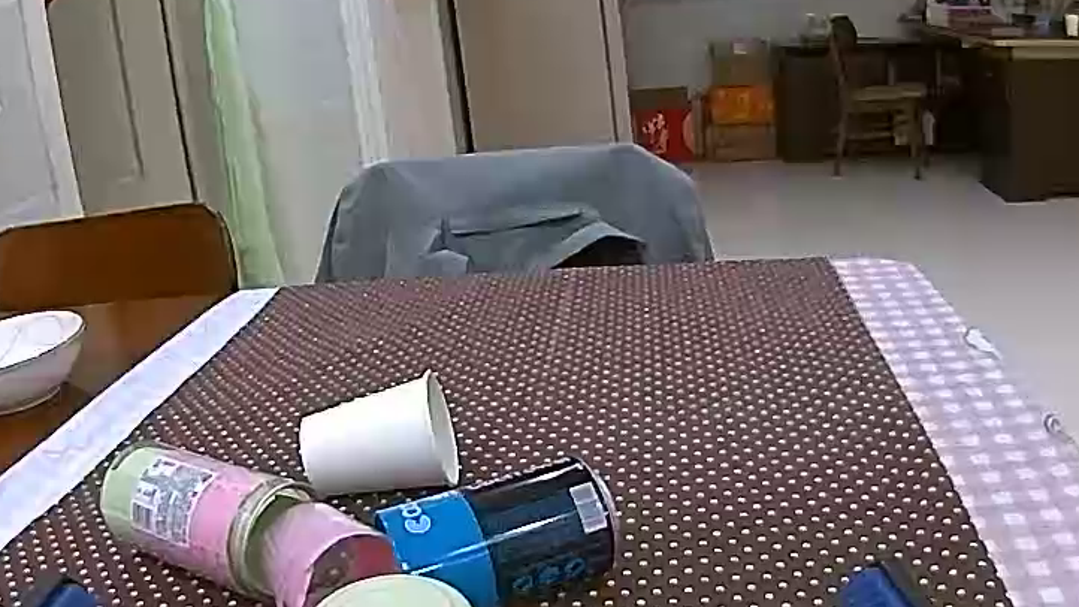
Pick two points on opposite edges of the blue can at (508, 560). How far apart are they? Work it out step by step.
Physical span: about 5.9 cm
Edges: (487, 484), (520, 602)
Span in the image = sqrt((520 - 487)^2 + (602 - 484)^2) = 123 px
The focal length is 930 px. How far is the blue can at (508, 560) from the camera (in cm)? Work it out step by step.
Depth = focal length * physical span / span in the image = 930 * 5.9 / 123 = 44.6 cm
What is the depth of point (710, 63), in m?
4.892
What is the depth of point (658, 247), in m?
1.154
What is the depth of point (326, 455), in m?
0.554
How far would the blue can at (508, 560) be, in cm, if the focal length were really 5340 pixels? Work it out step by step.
Depth = focal length * physical span / span in the image = 5340 * 5.9 / 123 = 256.1 cm
